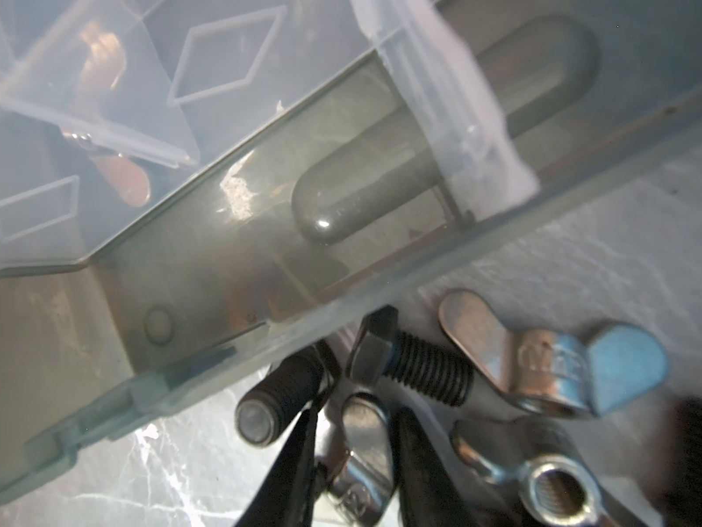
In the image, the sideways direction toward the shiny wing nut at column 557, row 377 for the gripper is right.
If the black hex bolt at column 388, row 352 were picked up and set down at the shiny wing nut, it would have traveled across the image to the right.
